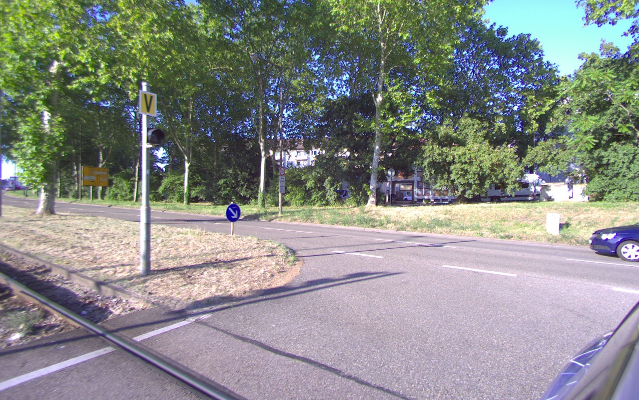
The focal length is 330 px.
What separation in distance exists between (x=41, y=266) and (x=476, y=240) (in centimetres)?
1326

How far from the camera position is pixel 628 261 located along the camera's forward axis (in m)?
8.96

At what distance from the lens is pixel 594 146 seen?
22426 mm

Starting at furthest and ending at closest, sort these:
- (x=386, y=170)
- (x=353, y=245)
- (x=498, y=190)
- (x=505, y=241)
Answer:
1. (x=498, y=190)
2. (x=386, y=170)
3. (x=505, y=241)
4. (x=353, y=245)

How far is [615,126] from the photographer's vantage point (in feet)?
76.6

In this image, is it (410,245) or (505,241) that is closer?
(410,245)

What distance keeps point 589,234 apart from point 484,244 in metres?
4.94

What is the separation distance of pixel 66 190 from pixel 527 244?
74546 mm

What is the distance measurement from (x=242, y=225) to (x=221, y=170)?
80.3ft

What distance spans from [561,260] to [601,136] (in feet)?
64.0

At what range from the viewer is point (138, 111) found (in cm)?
576

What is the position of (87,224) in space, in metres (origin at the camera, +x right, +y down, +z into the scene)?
(-8.91, 1.07, 12.90)

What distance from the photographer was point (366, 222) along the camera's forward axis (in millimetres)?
17577

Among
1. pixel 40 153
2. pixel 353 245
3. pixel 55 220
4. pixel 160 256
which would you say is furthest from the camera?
pixel 40 153

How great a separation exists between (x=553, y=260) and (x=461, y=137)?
17.7 m

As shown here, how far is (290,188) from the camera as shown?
110 feet

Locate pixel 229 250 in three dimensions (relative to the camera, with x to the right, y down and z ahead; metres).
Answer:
(-2.05, 1.26, 7.91)

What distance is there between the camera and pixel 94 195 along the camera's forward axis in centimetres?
5469

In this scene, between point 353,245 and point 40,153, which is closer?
point 353,245

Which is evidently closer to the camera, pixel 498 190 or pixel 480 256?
pixel 480 256

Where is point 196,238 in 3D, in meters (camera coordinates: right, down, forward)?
(-3.63, 1.23, 10.06)

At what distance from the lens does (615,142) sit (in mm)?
20388

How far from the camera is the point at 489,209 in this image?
1799 cm
